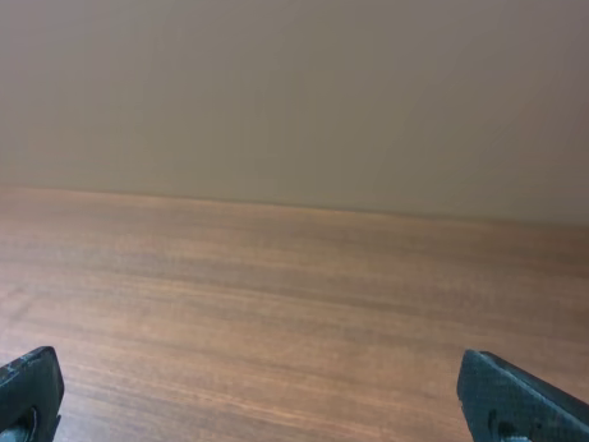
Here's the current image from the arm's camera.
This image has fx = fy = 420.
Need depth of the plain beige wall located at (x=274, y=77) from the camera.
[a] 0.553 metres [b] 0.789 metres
[a]
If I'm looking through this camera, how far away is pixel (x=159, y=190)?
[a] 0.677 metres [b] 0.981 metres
[a]
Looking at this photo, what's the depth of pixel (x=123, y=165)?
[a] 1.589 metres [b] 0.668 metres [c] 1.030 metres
[b]
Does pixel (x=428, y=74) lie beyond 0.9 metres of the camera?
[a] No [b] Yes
[a]
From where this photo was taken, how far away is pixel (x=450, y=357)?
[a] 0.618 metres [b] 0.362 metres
[b]
